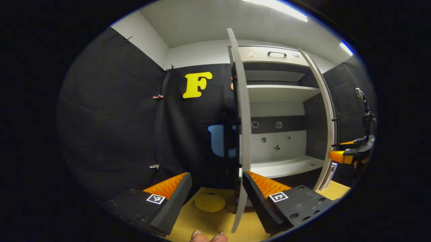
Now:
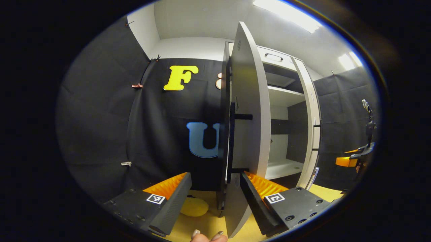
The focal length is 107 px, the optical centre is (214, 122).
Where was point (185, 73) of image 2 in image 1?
[200, 79]
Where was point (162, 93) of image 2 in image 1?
[183, 101]
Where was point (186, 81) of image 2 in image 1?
[202, 87]
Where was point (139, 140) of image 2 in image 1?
[165, 145]
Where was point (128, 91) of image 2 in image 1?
[150, 102]
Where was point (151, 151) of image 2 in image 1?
[177, 154]
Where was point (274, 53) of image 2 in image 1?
[277, 50]
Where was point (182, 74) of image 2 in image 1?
[197, 81]
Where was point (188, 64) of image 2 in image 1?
[202, 71]
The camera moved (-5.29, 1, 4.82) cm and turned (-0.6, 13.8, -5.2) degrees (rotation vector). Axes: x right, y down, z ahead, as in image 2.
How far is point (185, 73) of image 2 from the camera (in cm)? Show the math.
In image 1: (200, 79)
Lens distortion: too large to triangulate
Estimated depth ≈ 88.1 cm
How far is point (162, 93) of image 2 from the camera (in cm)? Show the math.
In image 1: (183, 101)
Lens distortion: too large to triangulate
Estimated depth ≈ 81.0 cm
